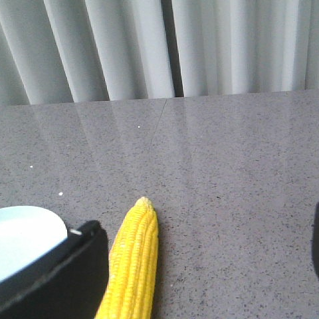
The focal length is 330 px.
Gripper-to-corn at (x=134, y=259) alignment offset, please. 7.2 centimetres to the left, 13.5 centimetres down.
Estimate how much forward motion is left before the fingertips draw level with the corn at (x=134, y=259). About 15.9 centimetres.
